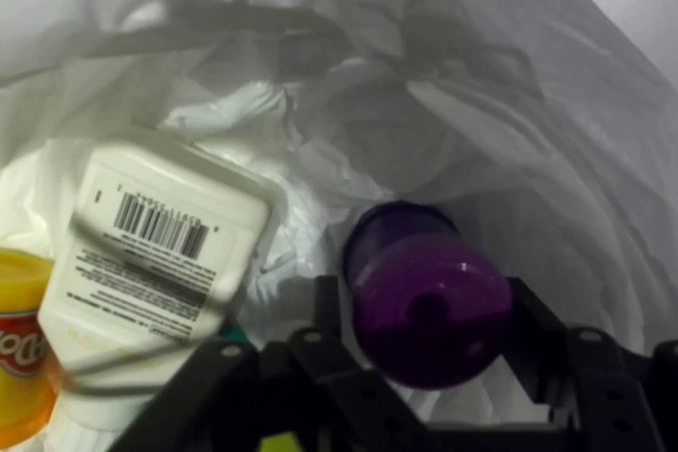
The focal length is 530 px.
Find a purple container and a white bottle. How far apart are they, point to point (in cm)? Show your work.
Purple container: at (430, 289), depth: about 14.1 cm
White bottle: at (172, 215), depth: about 15.6 cm
Gap across the image: about 7.6 cm
Depth gap = 15.6 - 14.1 = 1.5 cm
Total distance = sqrt(gap across the image^2 + depth gap^2) = sqrt(7.6^2 + 1.5^2) = 7.7 cm
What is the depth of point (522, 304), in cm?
14.5
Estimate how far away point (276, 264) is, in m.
0.184
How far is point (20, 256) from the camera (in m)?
0.189
